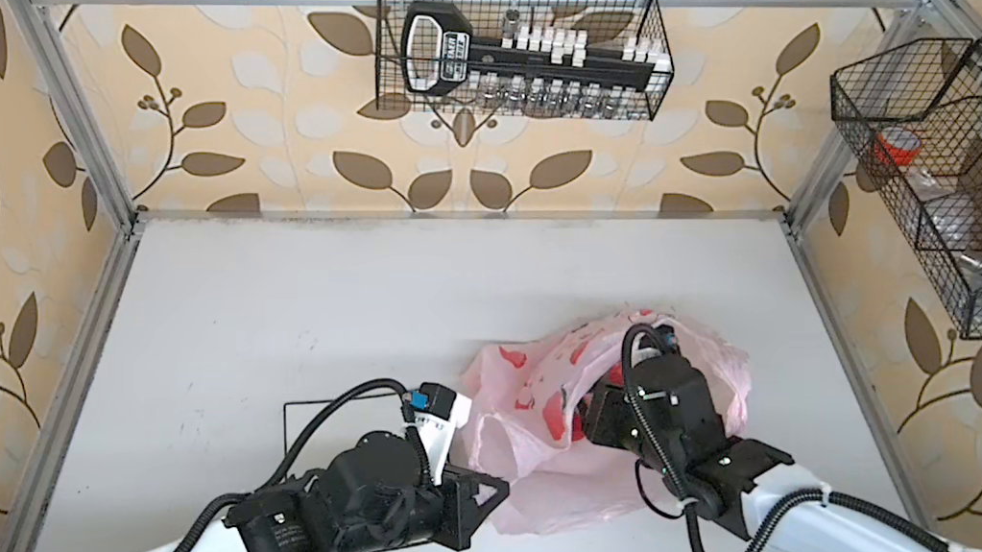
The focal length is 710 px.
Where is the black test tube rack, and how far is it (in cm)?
(529, 67), 86.6 cm
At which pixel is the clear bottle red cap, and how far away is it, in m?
(972, 231), 0.813 m
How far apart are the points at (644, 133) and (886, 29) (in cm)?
34.7
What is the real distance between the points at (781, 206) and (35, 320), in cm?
123.6
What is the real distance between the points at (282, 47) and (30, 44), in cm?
34.8
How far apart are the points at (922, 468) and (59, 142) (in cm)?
132.8
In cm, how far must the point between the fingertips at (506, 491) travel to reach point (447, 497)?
10.6
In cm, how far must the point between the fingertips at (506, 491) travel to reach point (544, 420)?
13.4
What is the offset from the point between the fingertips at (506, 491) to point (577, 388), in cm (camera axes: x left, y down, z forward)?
-8.7, -9.7, 6.3
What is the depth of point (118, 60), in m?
1.041
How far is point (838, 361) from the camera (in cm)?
104.7
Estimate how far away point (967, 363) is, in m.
0.889
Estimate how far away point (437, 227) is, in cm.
123.4
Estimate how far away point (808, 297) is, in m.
1.124
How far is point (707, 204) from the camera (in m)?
1.256
